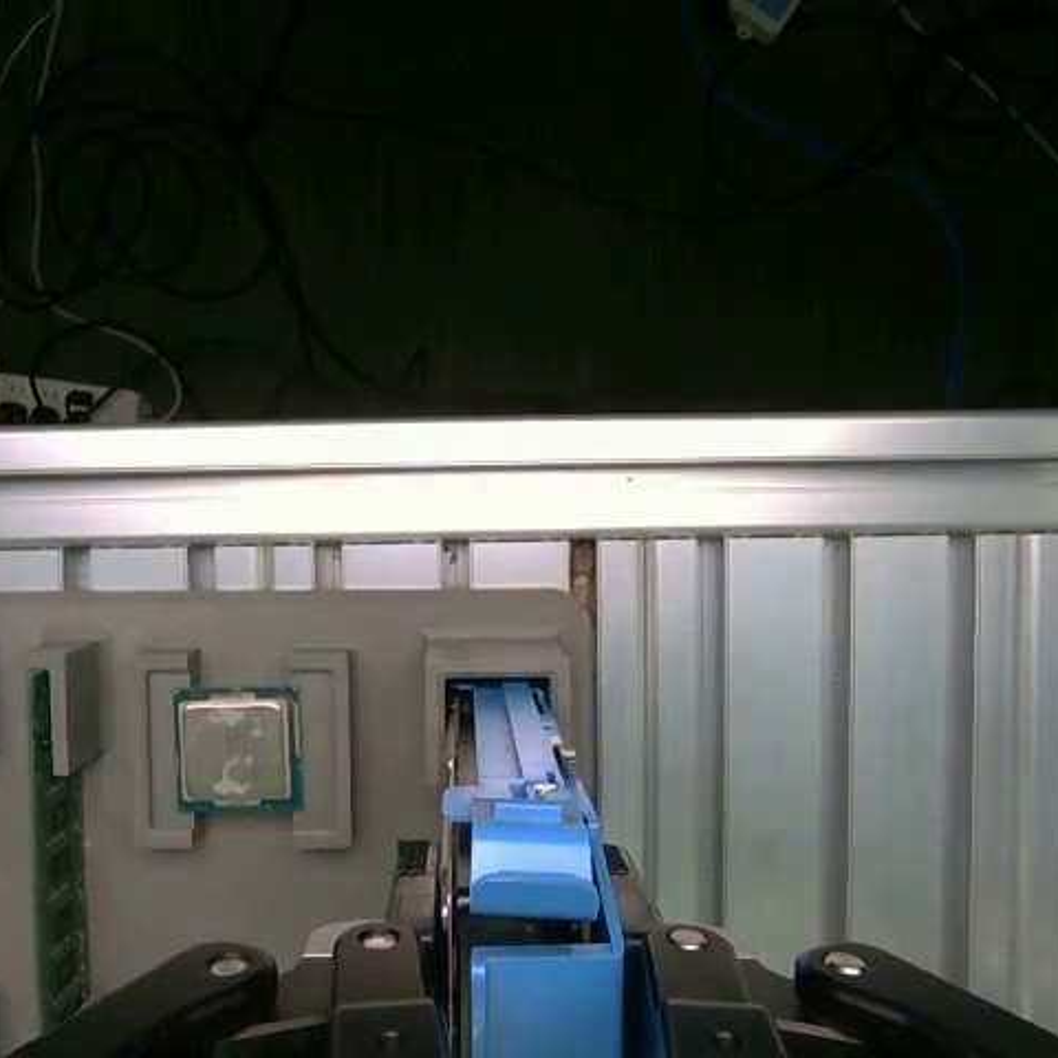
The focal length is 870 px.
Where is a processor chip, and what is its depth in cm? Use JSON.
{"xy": [232, 752], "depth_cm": 25.7}
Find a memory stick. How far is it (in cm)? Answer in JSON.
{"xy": [54, 838], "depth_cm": 25.4}
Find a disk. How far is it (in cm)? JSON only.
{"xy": [514, 772], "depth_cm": 16.0}
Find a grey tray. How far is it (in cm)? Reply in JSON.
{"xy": [384, 664], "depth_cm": 26.7}
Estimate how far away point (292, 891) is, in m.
0.270
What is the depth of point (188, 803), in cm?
26.0
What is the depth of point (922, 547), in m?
0.277
